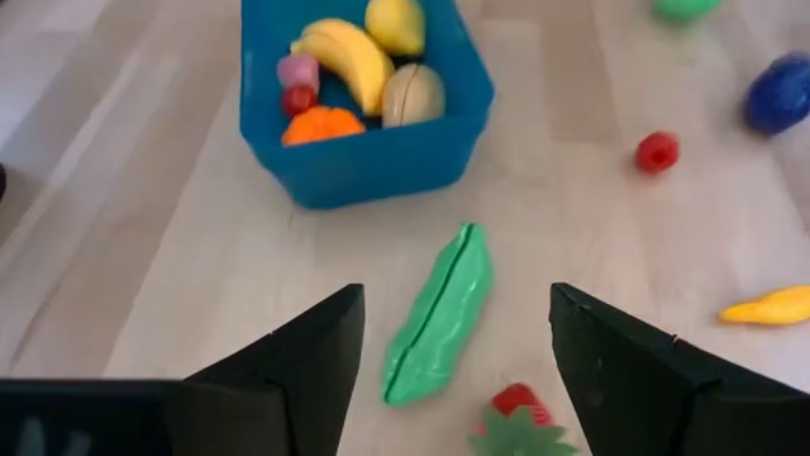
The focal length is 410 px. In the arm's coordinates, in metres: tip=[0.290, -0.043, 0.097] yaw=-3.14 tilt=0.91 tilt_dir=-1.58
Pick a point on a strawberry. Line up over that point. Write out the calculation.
Strawberry: at (519, 416)
Going straight down, the gripper lands at: (430, 375)
Gap right in the image ≈ 0.035 m
Gap up in the image ≈ -0.017 m
Image right, in the arm's axes = (cos(yaw), sin(yaw)) = (cos(-3.14), sin(-3.14)) = (-1.000, -0.002)
Image up, in the arm's axes = (-sin(yaw), cos(yaw)) = (0.002, -1.000)
Move = gap right × image right + gap up × image up = 0.035 × (-1.000, -0.002) + (-0.017) × (0.002, -1.000) = (-0.035, 0.017) m
Target = tip + move = (0.290, -0.043) + (-0.035, 0.017) = (0.255, -0.026) m
Length of the move = √((-0.035)² + 0.017²) = 0.039 m
Lined up to begin with (within 0.02 m)? 0.039 ≥ 0.02, so no
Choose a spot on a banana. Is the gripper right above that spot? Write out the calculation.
Banana: at (348, 57)
Going straight down, the gripper lands at: (430, 375)
Gap right in the image ≈ -0.049 m
Gap up in the image ≈ 0.199 m
Image right, in the arm's axes = (cos(yaw), sin(yaw)) = (cos(-3.14), sin(-3.14)) = (-1.000, -0.002)
Image up, in the arm's axes = (-sin(yaw), cos(yaw)) = (0.002, -1.000)
Move = gap right × image right + gap up × image up = -0.049 × (-1.000, -0.002) + 0.199 × (0.002, -1.000) = (0.049, -0.199) m
Target = tip + move = (0.290, -0.043) + (0.049, -0.199) = (0.339, -0.242) m
Length of the move = √(0.049² + (-0.199)²) = 0.205 m
Lined up (within 0.02 m)? 0.205 ≥ 0.02, so no
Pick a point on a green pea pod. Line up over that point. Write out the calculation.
Green pea pod: at (438, 316)
Going straight down, the gripper lands at: (430, 375)
Gap right in the image ≈ 0.004 m
Gap up in the image ≈ 0.025 m
Image right, in the arm's axes = (cos(yaw), sin(yaw)) = (cos(-3.14), sin(-3.14)) = (-1.000, -0.002)
Image up, in the arm's axes = (-sin(yaw), cos(yaw)) = (0.002, -1.000)
Move = gap right × image right + gap up × image up = 0.004 × (-1.000, -0.002) + 0.025 × (0.002, -1.000) = (-0.004, -0.025) m
Target = tip + move = (0.290, -0.043) + (-0.004, -0.025) = (0.286, -0.068) m
Length of the move = √((-0.004)² + (-0.025)²) = 0.025 m
Lined up to begin with (within 0.02 m)? 0.025 ≥ 0.02, so no
